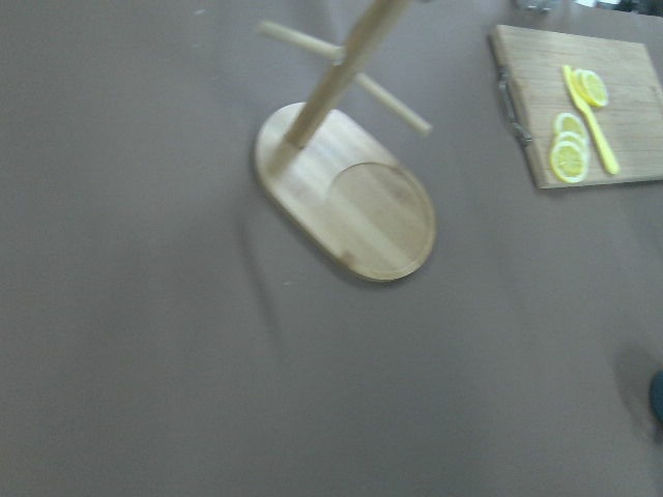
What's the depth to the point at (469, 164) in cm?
The point at (469, 164) sits about 61.3 centimeters away.
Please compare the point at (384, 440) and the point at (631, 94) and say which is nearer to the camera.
The nearer one is the point at (384, 440).
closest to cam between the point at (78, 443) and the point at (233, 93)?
That's the point at (78, 443).
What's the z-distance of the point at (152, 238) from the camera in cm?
42.6 centimeters or so.
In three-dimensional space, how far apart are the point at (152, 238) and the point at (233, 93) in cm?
Estimated: 18.7 centimeters.
